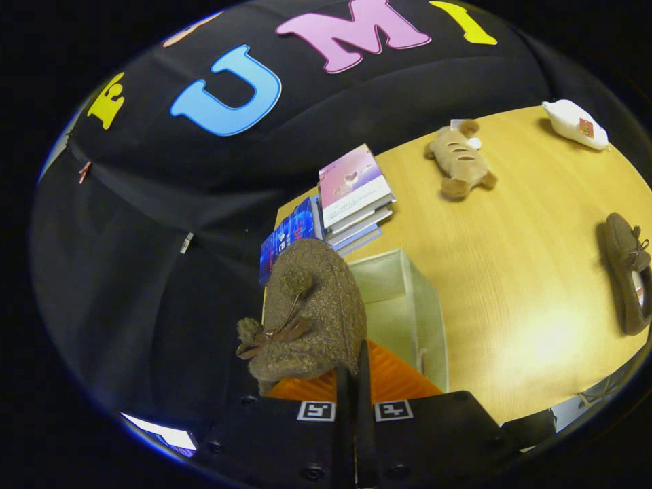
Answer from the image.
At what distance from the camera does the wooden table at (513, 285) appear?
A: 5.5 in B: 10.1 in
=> B
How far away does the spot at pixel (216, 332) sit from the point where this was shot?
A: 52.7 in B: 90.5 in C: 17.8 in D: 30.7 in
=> D
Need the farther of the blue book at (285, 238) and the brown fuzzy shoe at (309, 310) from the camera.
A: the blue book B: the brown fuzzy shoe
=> A
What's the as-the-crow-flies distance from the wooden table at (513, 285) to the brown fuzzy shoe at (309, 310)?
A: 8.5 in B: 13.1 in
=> B
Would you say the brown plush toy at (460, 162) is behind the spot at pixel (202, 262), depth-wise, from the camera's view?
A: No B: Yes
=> A
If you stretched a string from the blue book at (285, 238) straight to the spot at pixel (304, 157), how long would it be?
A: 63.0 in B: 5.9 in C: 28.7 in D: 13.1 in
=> D
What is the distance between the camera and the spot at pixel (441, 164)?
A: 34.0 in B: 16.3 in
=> B
